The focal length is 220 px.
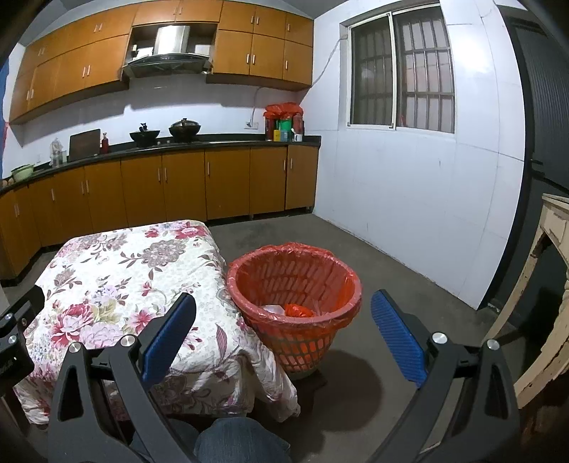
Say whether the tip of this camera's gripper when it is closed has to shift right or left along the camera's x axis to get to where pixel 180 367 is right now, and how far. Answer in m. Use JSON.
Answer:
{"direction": "left", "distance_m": 0.147}

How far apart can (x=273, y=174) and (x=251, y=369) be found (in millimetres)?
1957

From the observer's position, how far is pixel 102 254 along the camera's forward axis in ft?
1.538

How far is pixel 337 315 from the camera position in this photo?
35.2 cm

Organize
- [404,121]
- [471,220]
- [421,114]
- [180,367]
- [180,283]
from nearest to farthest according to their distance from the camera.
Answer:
[180,367] < [180,283] < [471,220] < [421,114] < [404,121]

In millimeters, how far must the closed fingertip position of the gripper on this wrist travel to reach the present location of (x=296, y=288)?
496

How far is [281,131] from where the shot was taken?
7.411 ft

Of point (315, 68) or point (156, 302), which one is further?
point (315, 68)

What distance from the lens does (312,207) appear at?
8.146ft

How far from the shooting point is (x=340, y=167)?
198.8 centimetres

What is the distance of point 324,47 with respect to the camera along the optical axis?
1743 mm

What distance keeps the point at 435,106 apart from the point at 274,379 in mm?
1886

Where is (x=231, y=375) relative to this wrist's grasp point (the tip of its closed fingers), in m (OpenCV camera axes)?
(-0.080, 0.178, 0.141)

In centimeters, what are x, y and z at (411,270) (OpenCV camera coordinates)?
(93.9, 28.8, 140.7)

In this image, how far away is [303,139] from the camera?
7.749 ft

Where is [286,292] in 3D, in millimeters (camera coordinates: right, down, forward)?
(6, 175, 610)

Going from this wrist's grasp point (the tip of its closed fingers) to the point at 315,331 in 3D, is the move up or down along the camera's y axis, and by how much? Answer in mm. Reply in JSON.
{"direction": "down", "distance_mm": 129}

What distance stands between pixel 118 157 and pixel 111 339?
5.767 ft

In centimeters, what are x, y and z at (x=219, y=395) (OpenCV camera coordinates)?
(-10.2, 26.0, 26.6)

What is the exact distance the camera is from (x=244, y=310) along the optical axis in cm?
36.4

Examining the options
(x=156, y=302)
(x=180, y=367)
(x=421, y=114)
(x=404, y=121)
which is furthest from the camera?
(x=404, y=121)

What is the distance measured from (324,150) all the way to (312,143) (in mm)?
148

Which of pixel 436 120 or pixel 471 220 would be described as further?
pixel 436 120

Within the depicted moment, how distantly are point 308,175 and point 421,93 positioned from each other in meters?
1.430

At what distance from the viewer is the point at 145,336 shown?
0.070m

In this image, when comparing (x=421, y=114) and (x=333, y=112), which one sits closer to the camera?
(x=421, y=114)

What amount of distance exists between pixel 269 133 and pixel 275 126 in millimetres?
113
